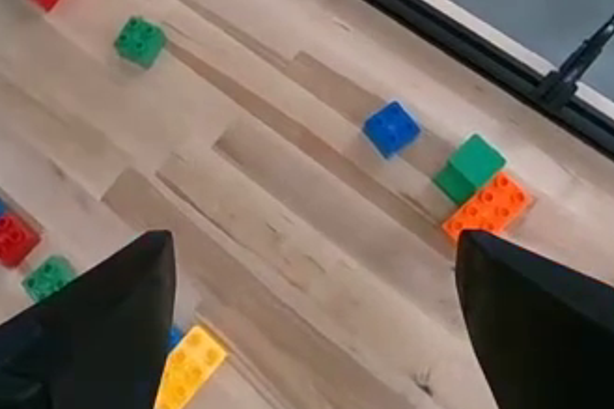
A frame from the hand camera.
[request] If the arm picks up objects in order from the left of the image to the right, which does it grab first, the green cube brick at (139,43) or the blue block at (392,129)?
[1] the blue block
[2] the green cube brick
[reply] [2]
[request] If the green cube brick at (139,43) and the blue block at (392,129) swapped places, which way would the blue block at (392,129) have to move across the image, right or left?
[1] left
[2] right
[reply] [1]
